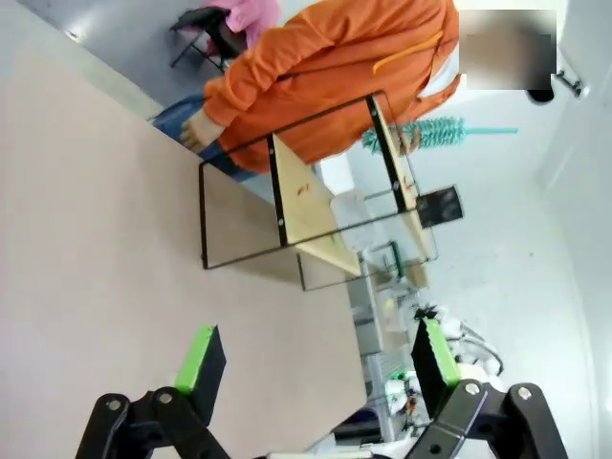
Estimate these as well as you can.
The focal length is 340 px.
**please estimate depth for the point at [494, 304]**
Approximately 100.7 in

**Please estimate how far the point at [235, 334] lies from the point at [503, 296].**
Approximately 103.6 in

**What's nearer the camera in this picture, the point at [87, 364] or the point at [57, 55]?**
The point at [87, 364]

**Work out how far the point at [295, 283] is from the point at [452, 402].**
Approximately 30.1 in

**How far into the scene is the point at [295, 283], counting from the camera?**
Approximately 33.5 in

**How far does the point at [503, 296] lie from the point of view of this shot?**
Approximately 100.3 in

**Which is nearer to us in this shot, the point at [235, 334] or the point at [452, 402]?**
The point at [452, 402]

**Distance, the point at [87, 364] to the point at [494, 304]?**
Approximately 113.2 in

